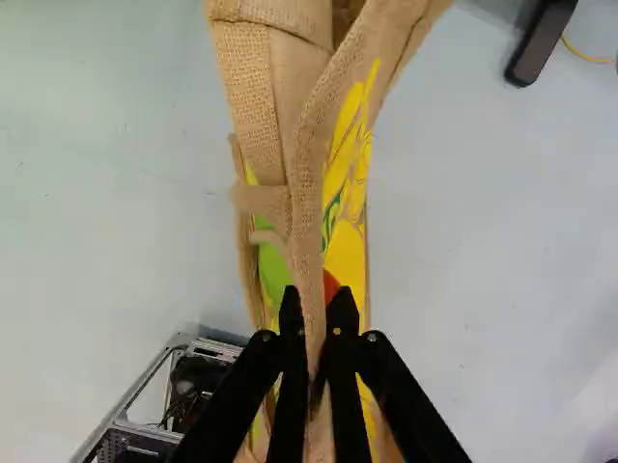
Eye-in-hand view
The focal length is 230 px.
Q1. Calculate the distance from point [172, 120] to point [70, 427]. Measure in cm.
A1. 120.3cm

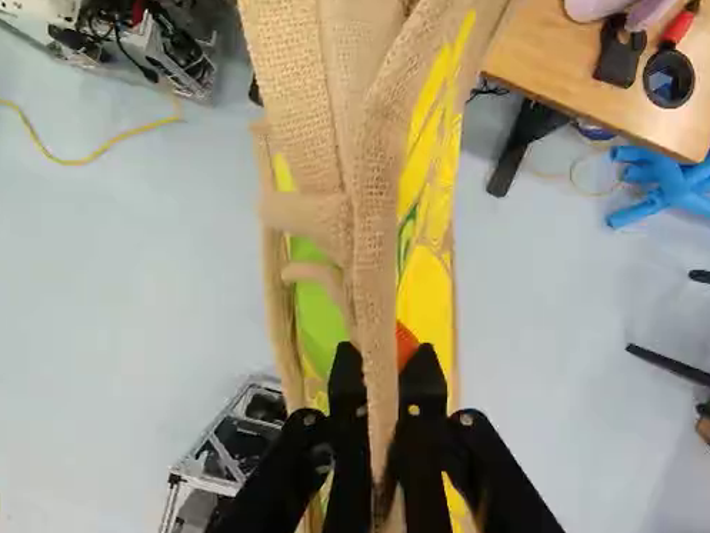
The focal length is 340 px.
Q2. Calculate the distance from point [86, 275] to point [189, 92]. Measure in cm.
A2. 73.3cm

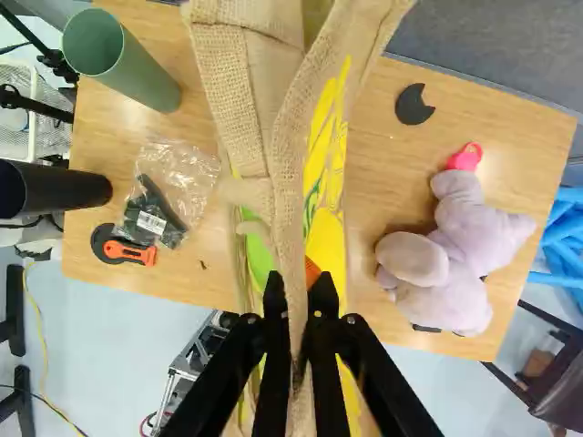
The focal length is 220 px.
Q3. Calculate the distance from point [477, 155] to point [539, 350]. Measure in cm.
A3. 173.5cm

